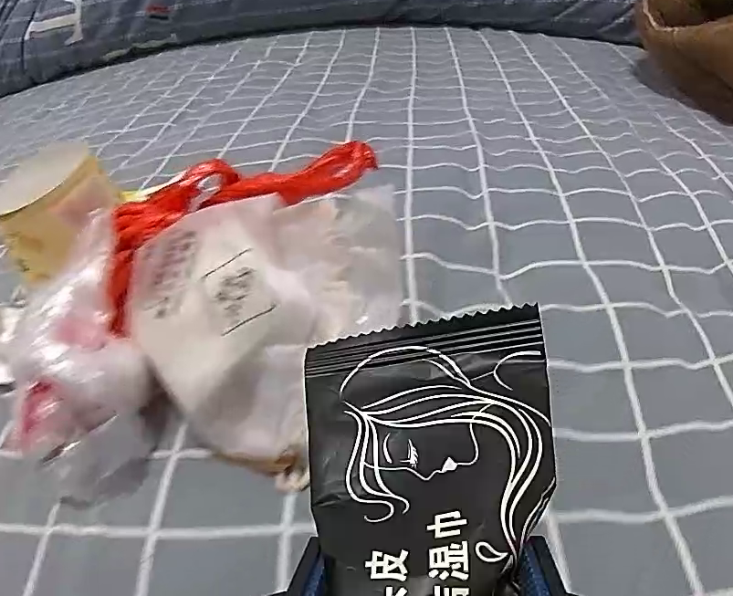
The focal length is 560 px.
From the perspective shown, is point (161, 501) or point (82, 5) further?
point (82, 5)

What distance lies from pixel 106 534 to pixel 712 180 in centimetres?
43.2

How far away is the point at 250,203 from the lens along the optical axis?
214 millimetres

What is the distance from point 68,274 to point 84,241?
15mm

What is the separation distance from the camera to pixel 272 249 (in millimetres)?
204

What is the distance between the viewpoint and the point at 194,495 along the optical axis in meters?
0.186

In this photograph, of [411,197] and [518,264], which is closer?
[518,264]

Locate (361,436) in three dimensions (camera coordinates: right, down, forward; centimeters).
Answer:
(-0.1, 3.1, 12.5)

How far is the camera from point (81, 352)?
7.38 inches

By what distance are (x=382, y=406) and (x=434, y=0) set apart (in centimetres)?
78.5

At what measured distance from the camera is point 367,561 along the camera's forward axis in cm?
10.1

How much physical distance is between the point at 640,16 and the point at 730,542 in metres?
0.614

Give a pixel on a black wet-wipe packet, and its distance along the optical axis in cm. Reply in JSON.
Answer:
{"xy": [433, 480], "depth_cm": 11.3}

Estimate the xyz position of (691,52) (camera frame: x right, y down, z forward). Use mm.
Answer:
(322, -278, 481)

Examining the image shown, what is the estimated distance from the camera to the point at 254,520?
175mm

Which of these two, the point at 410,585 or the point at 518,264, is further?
the point at 518,264

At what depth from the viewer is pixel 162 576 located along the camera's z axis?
15.9 centimetres

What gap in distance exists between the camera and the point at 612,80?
1.914ft
